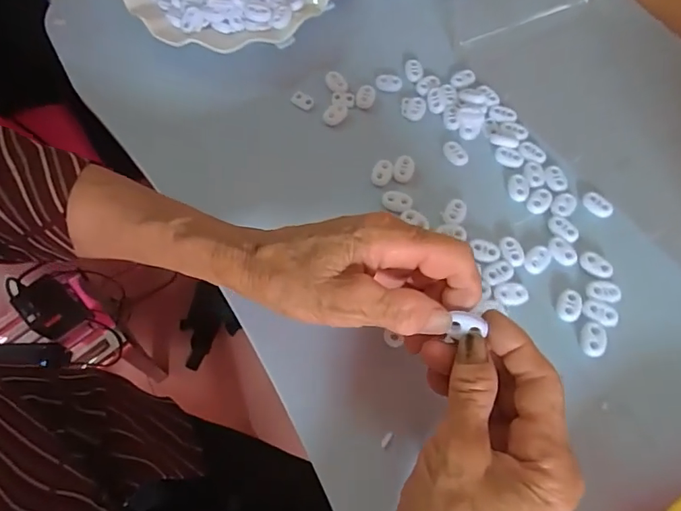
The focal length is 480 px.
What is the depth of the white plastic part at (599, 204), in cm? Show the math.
Opposite edges: (584, 194), (610, 215)
Real size ≈ 2.4 cm
Size in pixels = √((610 − 584)² + (215 − 194)²) = 33 px
Distance from the camera = focal length × real size / size in pixels = 480 × 2.4 / 33 = 34.9 cm
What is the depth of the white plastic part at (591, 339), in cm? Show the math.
Opposite edges: (592, 321), (592, 357)
Real size ≈ 2.3 cm
Size in pixels = 357 − 321 = 36 px
Distance from the camera = focal length × real size / size in pixels = 480 × 2.3 / 36 = 30.7 cm
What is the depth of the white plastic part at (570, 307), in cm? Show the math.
Opposite edges: (569, 289), (569, 322)
Real size ≈ 2.2 cm
Size in pixels = 322 − 289 = 33 px
Distance from the camera = focal length × real size / size in pixels = 480 × 2.2 / 33 = 32.0 cm
